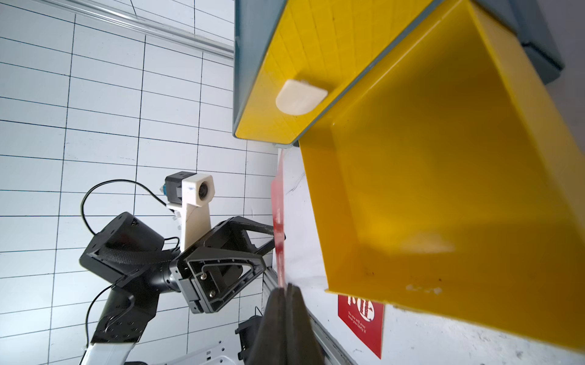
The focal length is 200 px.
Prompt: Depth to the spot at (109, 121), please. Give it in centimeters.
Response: 60.0 cm.

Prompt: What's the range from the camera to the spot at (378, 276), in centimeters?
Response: 23.2 cm.

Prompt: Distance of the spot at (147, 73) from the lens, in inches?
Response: 25.3 in.

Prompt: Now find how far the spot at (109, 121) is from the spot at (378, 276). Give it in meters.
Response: 0.771 m.

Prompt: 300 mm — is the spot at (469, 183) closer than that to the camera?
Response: Yep.

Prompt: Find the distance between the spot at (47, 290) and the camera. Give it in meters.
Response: 0.535 m.

